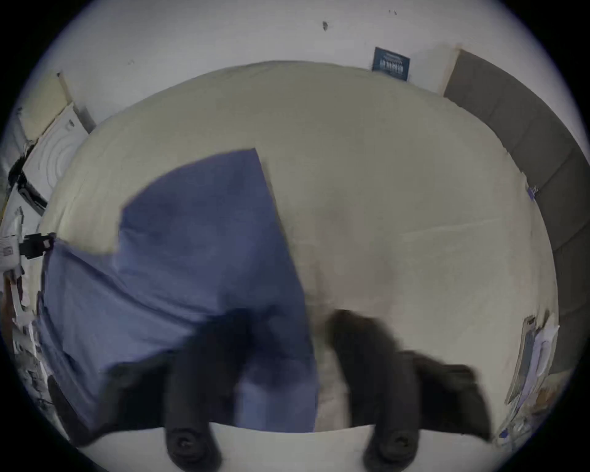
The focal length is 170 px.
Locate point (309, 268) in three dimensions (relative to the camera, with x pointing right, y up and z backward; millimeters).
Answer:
(10, -21, -113)

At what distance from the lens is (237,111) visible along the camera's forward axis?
20.0 centimetres

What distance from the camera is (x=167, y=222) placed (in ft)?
0.39

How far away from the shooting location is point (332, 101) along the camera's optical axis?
0.21 metres

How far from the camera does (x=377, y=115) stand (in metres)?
0.20

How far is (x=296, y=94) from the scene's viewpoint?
22.5 centimetres

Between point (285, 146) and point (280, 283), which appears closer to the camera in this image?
point (280, 283)

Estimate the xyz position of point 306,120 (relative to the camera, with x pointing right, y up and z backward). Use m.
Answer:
(0.014, 0.141, -0.183)

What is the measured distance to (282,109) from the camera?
19.8 centimetres

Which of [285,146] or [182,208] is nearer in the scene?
[182,208]

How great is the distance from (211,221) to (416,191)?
0.19 m

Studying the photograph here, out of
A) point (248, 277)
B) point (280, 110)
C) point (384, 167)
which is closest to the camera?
point (248, 277)

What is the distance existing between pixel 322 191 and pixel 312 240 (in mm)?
43

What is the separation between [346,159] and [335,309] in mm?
133

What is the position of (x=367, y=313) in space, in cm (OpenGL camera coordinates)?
(4.7, -5.1, -10.1)

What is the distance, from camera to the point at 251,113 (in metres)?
0.20

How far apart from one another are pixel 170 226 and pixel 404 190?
209 mm

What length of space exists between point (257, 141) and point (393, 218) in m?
0.15

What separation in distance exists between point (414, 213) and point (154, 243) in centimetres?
22.6

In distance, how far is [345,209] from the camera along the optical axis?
0.13 metres

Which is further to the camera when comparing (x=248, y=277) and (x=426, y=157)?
(x=426, y=157)

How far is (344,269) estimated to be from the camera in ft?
0.37

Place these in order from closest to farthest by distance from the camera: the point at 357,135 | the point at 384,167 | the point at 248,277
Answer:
the point at 248,277 → the point at 384,167 → the point at 357,135
